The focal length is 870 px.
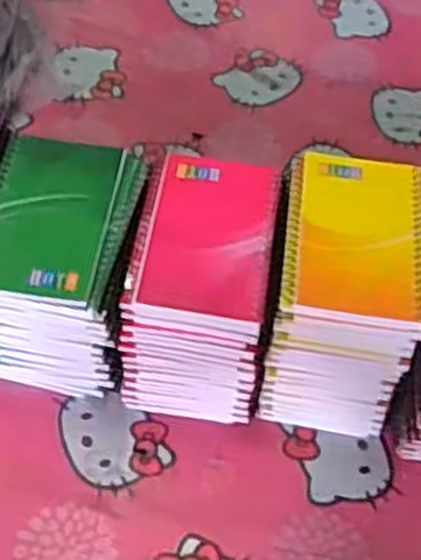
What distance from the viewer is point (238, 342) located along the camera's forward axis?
56.2 centimetres

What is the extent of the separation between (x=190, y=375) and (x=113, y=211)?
125 millimetres

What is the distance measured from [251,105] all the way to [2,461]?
1.400ft

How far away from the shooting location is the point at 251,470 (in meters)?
0.623

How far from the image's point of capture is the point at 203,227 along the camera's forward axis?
0.578 metres

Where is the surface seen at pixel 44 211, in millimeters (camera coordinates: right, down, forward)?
(-109, -45, 568)

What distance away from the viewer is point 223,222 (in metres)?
0.580

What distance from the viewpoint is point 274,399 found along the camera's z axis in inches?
24.78

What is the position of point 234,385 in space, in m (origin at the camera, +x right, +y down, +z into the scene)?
(0.017, 0.073, 0.601)

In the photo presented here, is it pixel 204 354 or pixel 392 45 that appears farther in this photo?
pixel 392 45

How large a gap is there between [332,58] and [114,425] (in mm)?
470

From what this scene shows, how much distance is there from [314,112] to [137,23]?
221mm

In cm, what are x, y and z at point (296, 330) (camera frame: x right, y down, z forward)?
(5.5, 3.2, 55.3)

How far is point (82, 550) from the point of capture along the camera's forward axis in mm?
585

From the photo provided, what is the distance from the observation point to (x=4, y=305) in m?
0.561

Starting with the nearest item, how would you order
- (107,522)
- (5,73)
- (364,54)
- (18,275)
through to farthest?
(18,275)
(107,522)
(5,73)
(364,54)

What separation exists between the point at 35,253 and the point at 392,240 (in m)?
0.232

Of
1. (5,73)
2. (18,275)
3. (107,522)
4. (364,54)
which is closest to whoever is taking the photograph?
(18,275)

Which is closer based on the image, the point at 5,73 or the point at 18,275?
the point at 18,275

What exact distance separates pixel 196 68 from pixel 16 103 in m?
0.191

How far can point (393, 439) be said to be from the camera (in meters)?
0.637

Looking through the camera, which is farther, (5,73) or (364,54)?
(364,54)

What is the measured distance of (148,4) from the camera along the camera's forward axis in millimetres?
934
